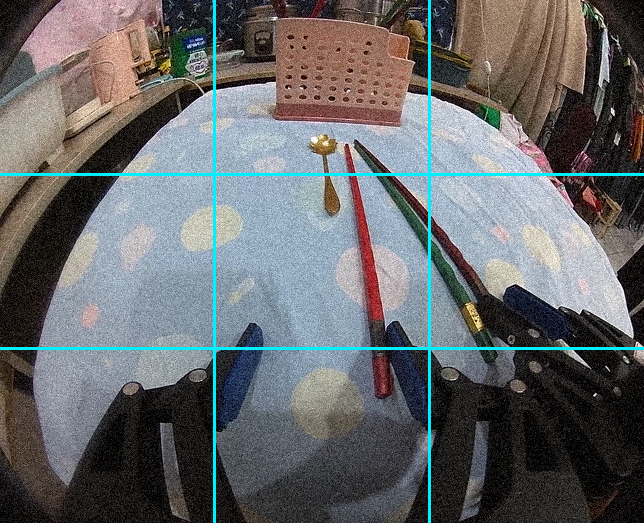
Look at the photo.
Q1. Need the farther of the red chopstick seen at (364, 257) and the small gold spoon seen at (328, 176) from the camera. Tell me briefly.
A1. It's the small gold spoon.

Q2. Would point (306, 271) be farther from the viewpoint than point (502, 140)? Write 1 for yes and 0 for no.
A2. 0

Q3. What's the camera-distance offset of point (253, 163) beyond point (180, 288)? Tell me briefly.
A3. Depth difference is 8.4 centimeters.

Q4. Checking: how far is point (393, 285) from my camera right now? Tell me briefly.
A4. 14.3 centimeters, roughly.

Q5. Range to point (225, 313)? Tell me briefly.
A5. 12.6 centimeters.

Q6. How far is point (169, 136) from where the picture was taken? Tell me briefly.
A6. About 26.4 centimeters from the camera.

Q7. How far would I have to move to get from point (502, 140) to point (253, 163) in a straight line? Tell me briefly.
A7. Roughly 48.8 centimeters in a straight line.

